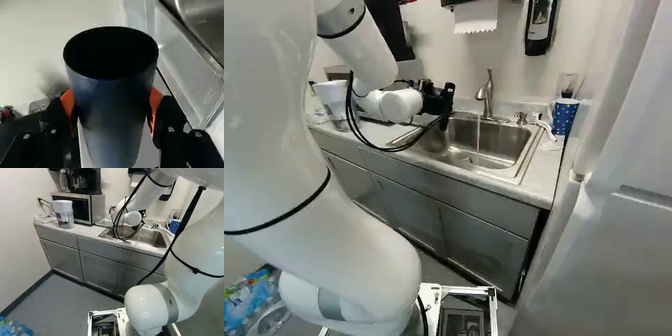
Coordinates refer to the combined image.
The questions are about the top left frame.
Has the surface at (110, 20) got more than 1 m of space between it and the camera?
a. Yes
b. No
b. No
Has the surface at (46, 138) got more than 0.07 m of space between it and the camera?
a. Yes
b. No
a. Yes
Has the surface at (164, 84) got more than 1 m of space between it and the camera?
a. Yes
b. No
b. No
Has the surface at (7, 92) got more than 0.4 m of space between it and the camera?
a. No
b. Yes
b. Yes
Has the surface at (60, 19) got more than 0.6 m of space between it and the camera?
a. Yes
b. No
b. No
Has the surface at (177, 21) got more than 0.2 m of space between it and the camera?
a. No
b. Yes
b. Yes
